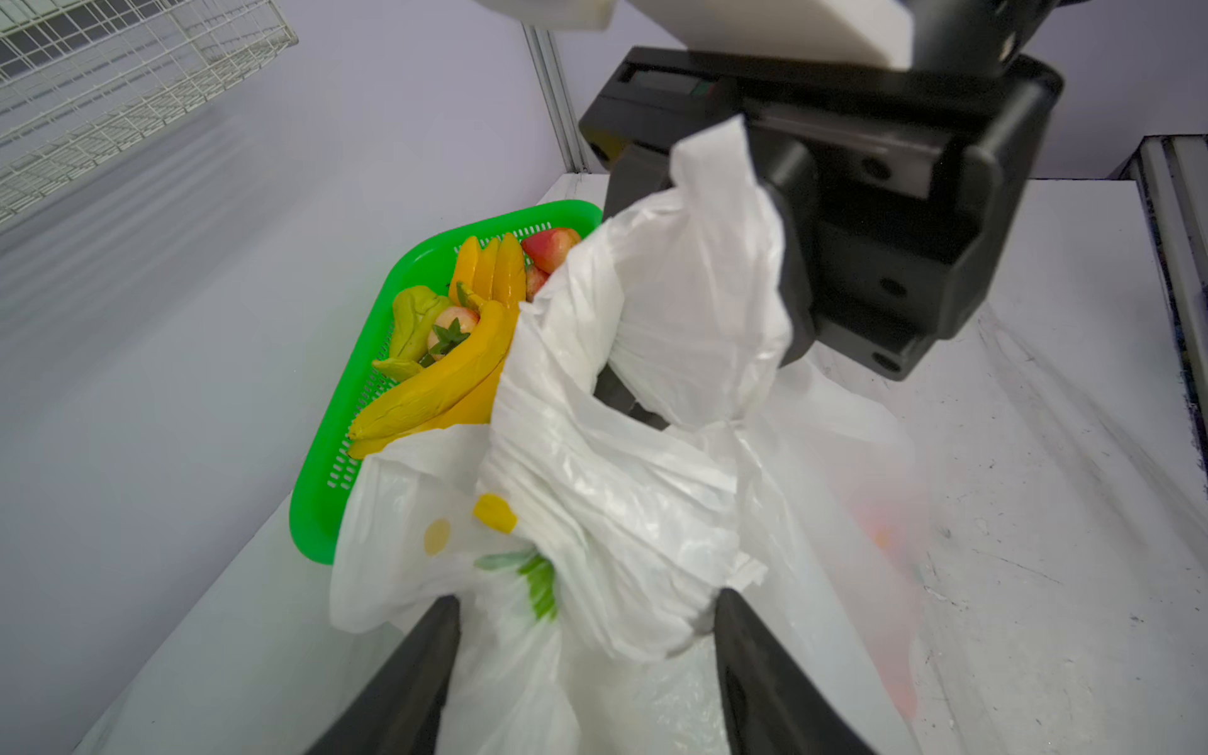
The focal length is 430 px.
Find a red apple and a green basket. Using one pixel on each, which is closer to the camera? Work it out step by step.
Red apple: at (547, 247), depth ≈ 47.7 cm
Green basket: at (425, 268), depth ≈ 52.8 cm
Comparison: 47.7 < 52.8
Answer: red apple
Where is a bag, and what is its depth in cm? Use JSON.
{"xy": [660, 517], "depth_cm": 8.6}
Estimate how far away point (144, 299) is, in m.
0.37
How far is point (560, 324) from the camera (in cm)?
9.2
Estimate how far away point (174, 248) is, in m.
0.38
